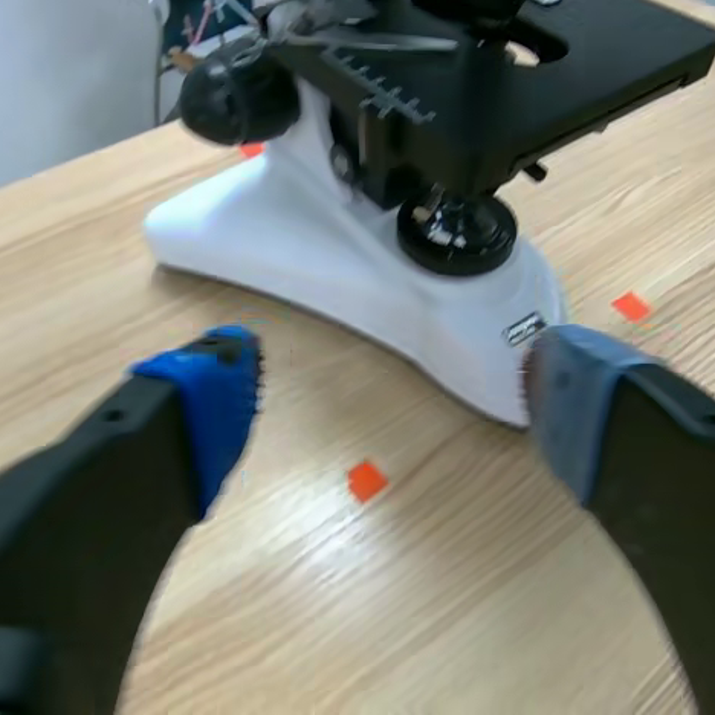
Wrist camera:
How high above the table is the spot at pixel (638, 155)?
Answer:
0 millimeters
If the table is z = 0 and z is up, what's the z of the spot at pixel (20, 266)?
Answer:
0 millimeters
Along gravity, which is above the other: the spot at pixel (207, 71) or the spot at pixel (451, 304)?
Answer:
The spot at pixel (207, 71)
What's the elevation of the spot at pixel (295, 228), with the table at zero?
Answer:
61 millimeters
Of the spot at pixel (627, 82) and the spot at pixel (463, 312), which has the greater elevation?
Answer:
The spot at pixel (627, 82)
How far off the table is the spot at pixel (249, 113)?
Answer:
127 millimeters
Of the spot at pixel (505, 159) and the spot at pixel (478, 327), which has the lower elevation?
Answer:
The spot at pixel (478, 327)
